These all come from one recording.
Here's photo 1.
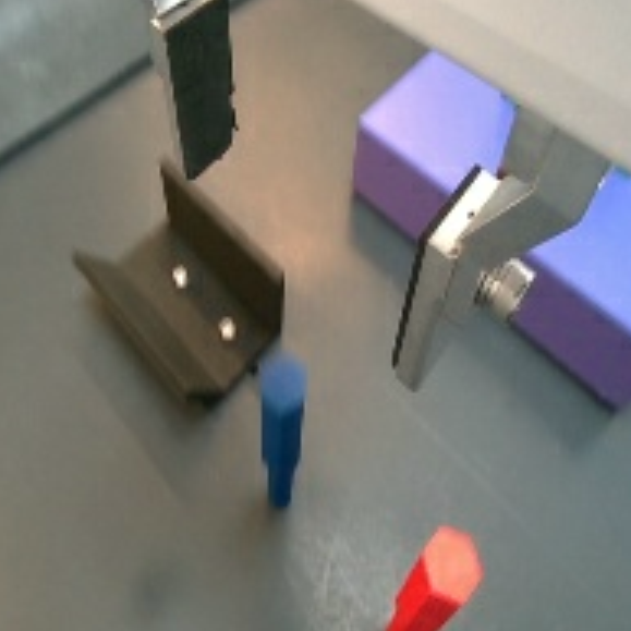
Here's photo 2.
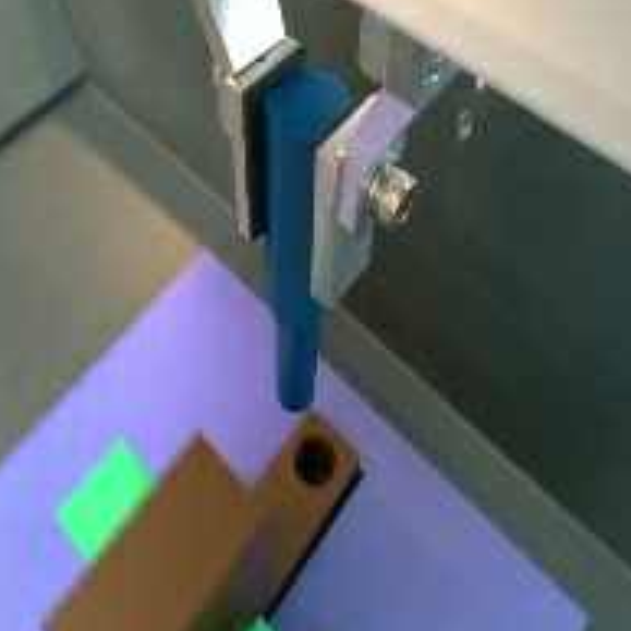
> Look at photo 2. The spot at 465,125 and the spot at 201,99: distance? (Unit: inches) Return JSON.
{"answer_in": 7.5}
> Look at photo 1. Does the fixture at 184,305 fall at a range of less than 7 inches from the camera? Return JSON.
{"answer": false}
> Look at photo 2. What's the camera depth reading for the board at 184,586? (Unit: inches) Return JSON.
{"answer_in": 5.3}
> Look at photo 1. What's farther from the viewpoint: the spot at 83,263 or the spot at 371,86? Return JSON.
{"answer": "spot at 371,86"}
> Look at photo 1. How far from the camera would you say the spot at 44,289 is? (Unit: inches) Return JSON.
{"answer_in": 14.4}
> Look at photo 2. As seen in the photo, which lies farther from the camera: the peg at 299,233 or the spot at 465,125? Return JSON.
{"answer": "spot at 465,125"}
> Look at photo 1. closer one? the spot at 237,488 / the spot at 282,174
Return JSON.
{"answer": "spot at 237,488"}
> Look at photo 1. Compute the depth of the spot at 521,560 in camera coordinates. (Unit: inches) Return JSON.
{"answer_in": 11.9}
